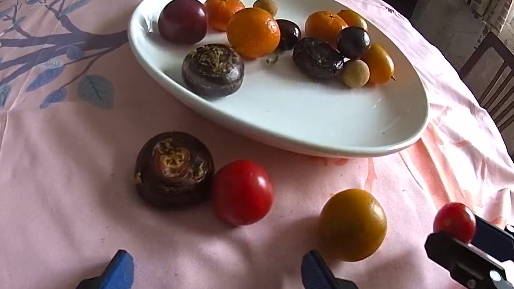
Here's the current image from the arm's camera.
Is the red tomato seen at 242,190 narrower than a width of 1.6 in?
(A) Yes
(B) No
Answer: (A)
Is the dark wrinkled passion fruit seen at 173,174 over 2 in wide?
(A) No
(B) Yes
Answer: (A)
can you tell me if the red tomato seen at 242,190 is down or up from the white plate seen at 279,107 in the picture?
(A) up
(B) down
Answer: (B)
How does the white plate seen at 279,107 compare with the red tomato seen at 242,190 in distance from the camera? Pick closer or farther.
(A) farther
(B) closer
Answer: (A)
